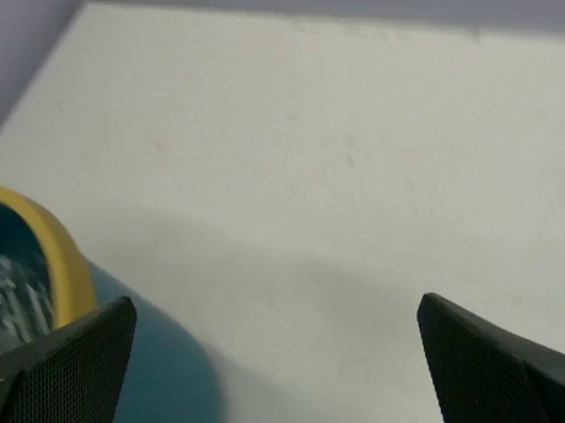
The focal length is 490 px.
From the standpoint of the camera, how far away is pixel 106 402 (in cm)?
12.3

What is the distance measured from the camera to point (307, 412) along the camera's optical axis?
452mm

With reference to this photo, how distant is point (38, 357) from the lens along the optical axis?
0.303 ft

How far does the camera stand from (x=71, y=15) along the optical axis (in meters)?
0.86

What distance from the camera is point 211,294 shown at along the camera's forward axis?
1.758 ft

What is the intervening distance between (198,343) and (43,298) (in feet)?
0.64

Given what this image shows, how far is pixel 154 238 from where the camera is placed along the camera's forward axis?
592 mm

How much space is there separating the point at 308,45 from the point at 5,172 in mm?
482

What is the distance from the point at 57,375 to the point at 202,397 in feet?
1.16

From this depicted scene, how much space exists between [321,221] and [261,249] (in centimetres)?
7.5

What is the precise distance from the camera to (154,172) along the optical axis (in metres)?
0.64

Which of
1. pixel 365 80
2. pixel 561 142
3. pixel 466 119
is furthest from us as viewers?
pixel 365 80

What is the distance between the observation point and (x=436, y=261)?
0.49 metres

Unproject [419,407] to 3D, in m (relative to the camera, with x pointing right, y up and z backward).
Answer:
(0.125, -0.179, -0.430)

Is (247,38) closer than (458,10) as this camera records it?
No

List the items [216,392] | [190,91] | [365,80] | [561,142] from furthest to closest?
1. [190,91]
2. [365,80]
3. [561,142]
4. [216,392]

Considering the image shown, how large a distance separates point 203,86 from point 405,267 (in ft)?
1.28

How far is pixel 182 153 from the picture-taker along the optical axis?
2.119ft

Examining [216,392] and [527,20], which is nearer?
[216,392]

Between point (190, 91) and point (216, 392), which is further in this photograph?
point (190, 91)

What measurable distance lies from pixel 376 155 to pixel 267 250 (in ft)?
0.56

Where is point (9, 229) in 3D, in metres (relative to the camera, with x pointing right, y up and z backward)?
(-0.194, -0.013, -0.339)

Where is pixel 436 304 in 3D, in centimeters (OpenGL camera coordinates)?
(4.3, -2.6, -13.3)
